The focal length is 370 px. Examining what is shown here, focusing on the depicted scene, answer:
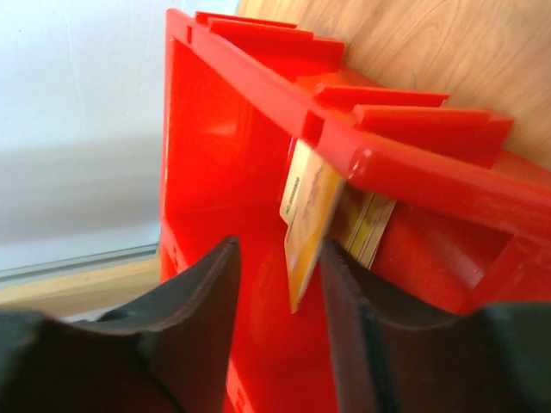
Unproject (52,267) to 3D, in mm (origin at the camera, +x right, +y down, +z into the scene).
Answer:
(-384, 105, 642)

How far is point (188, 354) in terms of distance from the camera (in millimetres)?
67

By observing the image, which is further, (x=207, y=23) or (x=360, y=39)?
(x=360, y=39)

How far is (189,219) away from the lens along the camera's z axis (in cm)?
21.8

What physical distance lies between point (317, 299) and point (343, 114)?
0.417 ft

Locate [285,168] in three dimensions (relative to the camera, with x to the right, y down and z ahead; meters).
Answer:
(0.006, -0.025, 0.237)

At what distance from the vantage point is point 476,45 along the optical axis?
0.13m

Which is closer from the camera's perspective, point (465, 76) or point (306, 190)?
point (465, 76)

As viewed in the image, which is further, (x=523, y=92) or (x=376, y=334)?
(x=523, y=92)

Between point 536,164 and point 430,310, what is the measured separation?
71mm

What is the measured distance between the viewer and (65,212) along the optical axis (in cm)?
50.8

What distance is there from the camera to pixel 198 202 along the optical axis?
0.725 ft

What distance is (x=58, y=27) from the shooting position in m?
0.27

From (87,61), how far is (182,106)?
18.0 cm

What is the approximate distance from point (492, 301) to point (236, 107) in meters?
0.15

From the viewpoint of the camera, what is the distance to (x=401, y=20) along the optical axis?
0.497 feet

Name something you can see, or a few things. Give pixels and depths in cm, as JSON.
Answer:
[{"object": "golden-beige credit card", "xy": [308, 215], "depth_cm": 17.8}]

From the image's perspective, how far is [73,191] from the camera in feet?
1.54
